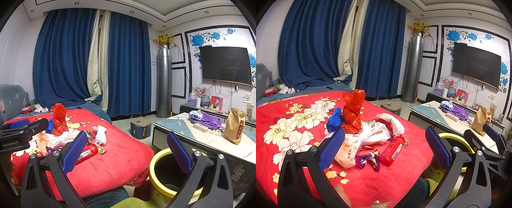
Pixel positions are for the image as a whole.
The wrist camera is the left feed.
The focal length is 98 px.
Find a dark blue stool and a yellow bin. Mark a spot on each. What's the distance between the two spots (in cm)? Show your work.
Dark blue stool: at (140, 129), depth ~ 136.6 cm
Yellow bin: at (161, 179), depth ~ 38.5 cm
Difference in the image plane ~ 4.1 cm
Depth difference = 136.6 - 38.5 = 98.1 cm
Total distance = sqrt(difference in the image plane**2 + depth difference**2) = sqrt(4.1**2 + 98.1**2) = 98.2 cm
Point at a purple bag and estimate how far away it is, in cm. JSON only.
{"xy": [208, 120], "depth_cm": 75.8}
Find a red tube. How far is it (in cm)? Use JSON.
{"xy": [88, 151], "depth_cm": 23.7}
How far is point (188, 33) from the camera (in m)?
1.607
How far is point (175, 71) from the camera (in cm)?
223.6
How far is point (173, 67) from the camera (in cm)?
225.0
